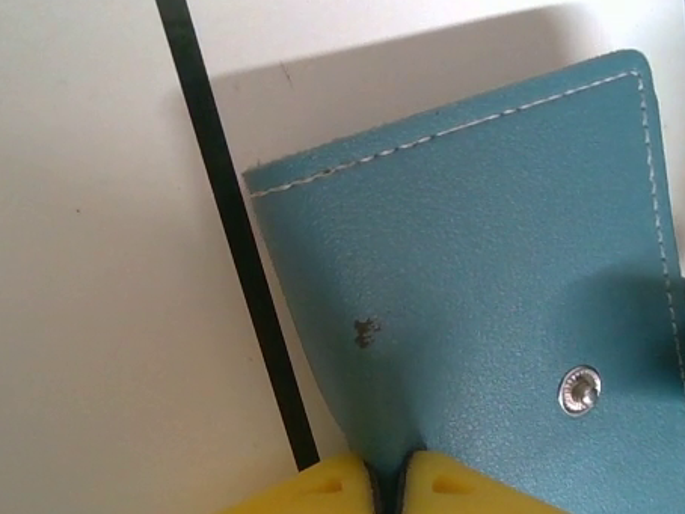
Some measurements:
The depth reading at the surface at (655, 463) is 4.0 inches.
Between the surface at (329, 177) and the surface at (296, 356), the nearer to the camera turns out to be the surface at (329, 177).
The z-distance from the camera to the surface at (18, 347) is 3.2 inches.
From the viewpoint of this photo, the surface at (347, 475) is 3.2 inches away.
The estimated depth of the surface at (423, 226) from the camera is 3.2 inches.
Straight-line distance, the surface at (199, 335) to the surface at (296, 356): 0.6 inches.
